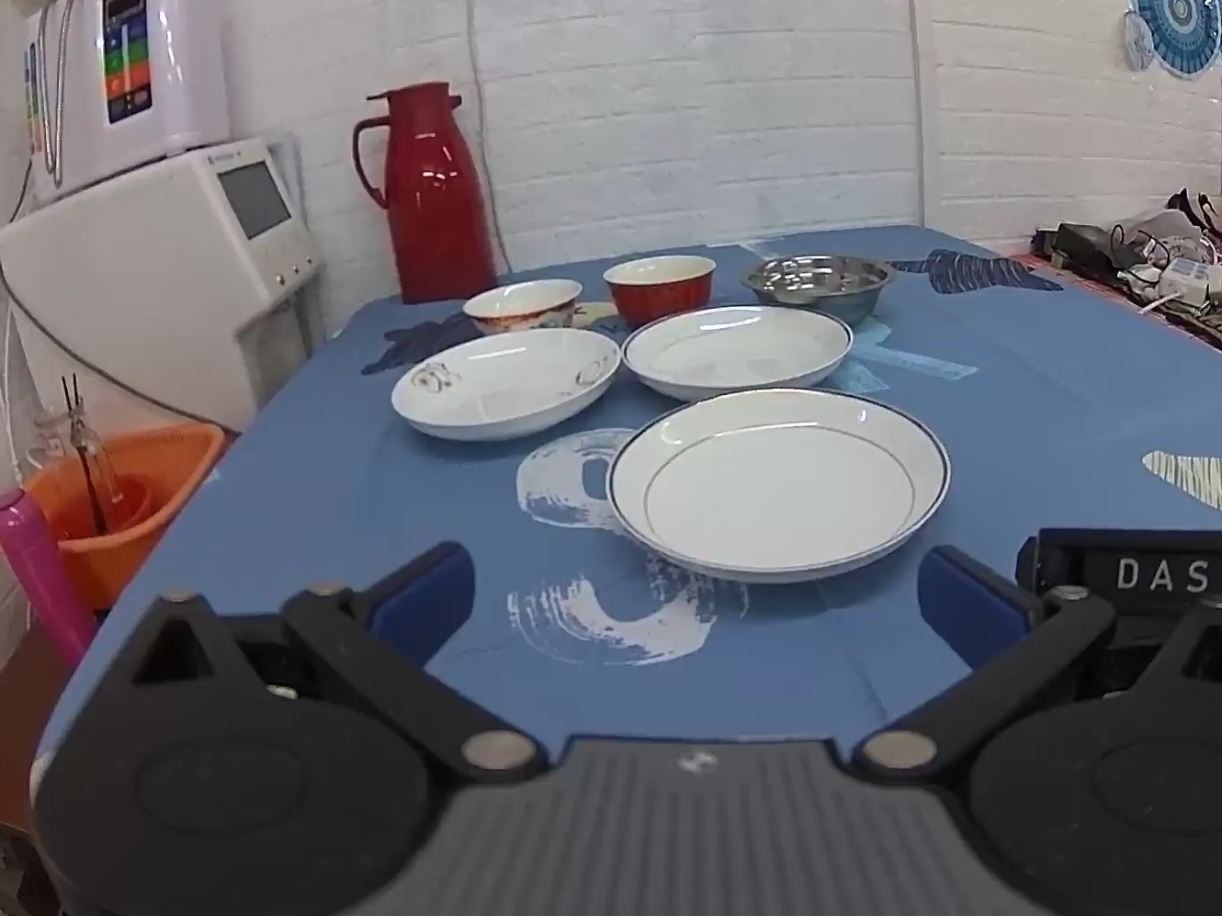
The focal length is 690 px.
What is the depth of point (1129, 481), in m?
0.348
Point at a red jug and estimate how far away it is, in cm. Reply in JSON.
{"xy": [434, 194], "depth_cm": 81.0}
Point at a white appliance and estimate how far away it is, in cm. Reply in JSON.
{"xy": [168, 272], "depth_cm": 63.7}
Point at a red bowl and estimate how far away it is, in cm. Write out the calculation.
Pixel: (648, 288)
Opposite edges: (613, 299), (714, 269)
Size in pixels = √((714 - 613)² + (299 - 269)²) = 105 px
Physical size ≈ 9.7 cm
Depth = focal length × physical size / size in pixels = 690 × 9.7 / 105 = 63.7 cm
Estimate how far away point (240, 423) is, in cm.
73.4
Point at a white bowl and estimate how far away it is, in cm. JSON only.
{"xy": [505, 384], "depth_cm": 54.8}
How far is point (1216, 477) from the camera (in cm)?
33.4
